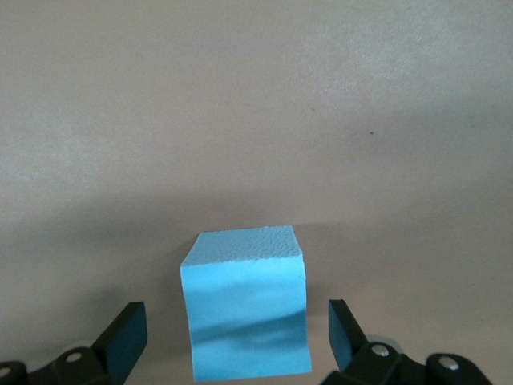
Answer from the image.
blue block in view: Yes
